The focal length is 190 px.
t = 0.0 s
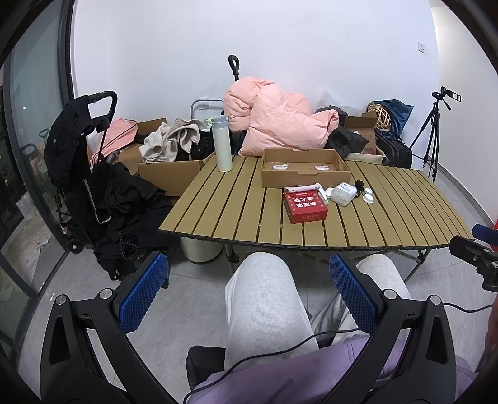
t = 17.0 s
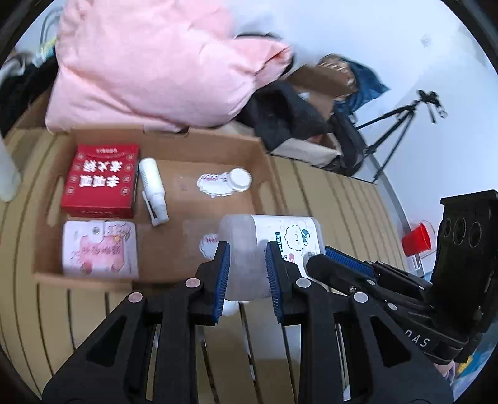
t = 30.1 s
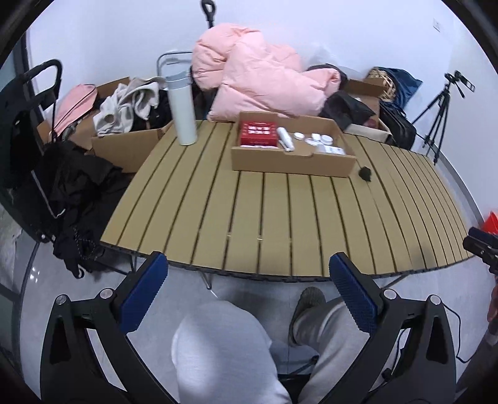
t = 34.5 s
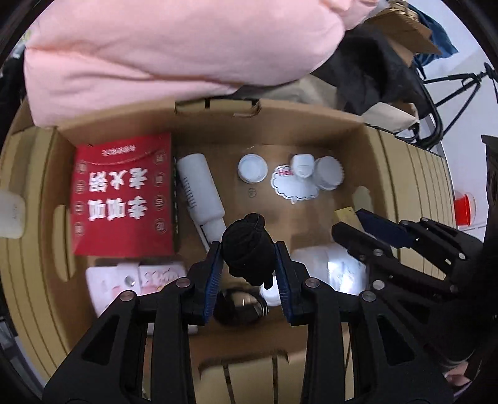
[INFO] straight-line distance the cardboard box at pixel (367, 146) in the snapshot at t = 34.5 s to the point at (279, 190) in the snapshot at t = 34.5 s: 11 centimetres
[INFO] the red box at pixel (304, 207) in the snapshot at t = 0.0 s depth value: 51 centimetres
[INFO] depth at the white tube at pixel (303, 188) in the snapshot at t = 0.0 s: 56 centimetres
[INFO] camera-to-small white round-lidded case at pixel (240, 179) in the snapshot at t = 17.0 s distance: 31 centimetres
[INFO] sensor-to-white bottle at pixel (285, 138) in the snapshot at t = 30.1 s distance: 53 centimetres
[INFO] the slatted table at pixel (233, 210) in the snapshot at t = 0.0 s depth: 56 centimetres
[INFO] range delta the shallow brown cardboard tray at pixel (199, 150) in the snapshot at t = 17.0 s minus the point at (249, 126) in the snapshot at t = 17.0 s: -10 centimetres
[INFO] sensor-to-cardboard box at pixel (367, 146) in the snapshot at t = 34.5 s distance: 17 centimetres
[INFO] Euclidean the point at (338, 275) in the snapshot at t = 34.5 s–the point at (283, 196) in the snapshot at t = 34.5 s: 10 centimetres
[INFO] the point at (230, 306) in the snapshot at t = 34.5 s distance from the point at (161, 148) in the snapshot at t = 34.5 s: 15 centimetres
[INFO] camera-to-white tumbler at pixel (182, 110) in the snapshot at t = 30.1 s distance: 46 centimetres
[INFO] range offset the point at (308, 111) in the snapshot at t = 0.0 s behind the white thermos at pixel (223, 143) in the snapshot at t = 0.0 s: 36 centimetres
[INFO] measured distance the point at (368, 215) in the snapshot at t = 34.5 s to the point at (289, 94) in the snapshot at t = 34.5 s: 19 centimetres
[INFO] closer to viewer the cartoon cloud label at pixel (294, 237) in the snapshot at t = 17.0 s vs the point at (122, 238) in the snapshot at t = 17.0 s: The cartoon cloud label at pixel (294, 237) in the snapshot at t = 17.0 s
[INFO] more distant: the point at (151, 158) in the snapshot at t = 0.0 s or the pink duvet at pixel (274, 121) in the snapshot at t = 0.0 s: The point at (151, 158) in the snapshot at t = 0.0 s
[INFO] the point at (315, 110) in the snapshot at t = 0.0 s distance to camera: 116 centimetres
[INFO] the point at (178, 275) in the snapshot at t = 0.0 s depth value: 89 centimetres
